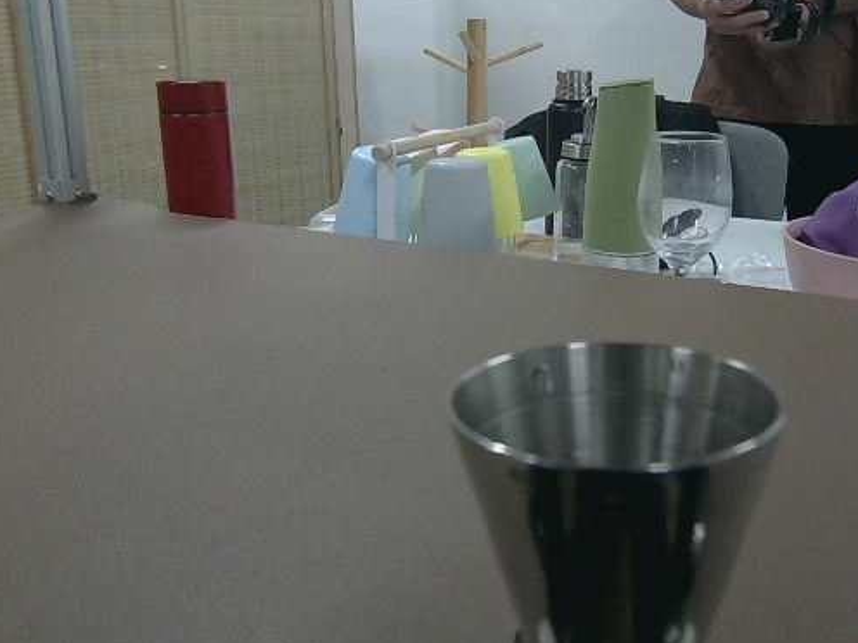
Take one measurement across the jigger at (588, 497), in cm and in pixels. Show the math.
Actual size ≈ 5.5 cm
Endpoints: (478, 497), (755, 497)
Size in the image = 755 − 478 = 277 px
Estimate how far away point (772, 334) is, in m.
0.472
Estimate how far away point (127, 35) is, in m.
1.436
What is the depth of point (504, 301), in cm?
52.6
